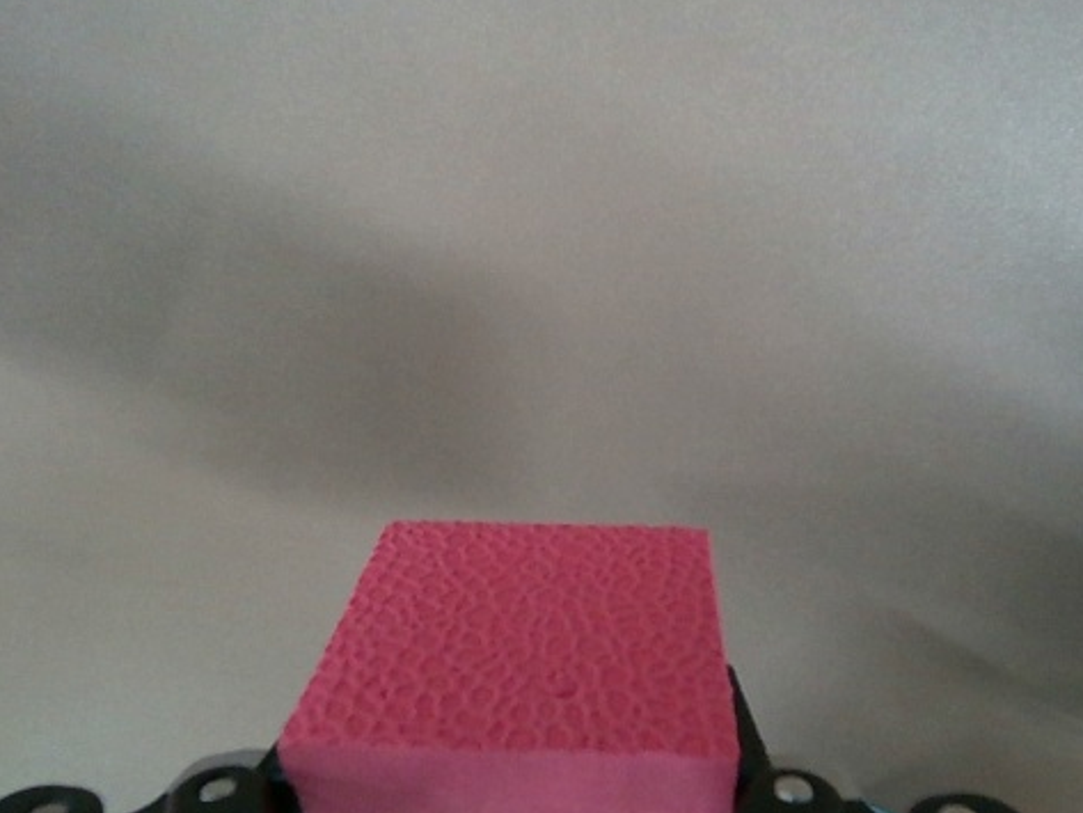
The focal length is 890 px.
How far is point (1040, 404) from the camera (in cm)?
25.9
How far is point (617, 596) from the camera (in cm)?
13.9
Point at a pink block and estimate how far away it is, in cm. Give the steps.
Pixel: (507, 745)
Edges: (285, 731), (733, 731)
Apparent span = 733 - 285 = 448 px
Actual span ≈ 5.8 cm
Depth = focal length * actual span / apparent span = 890 * 5.8 / 448 = 11.5 cm
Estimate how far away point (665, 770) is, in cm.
11.1
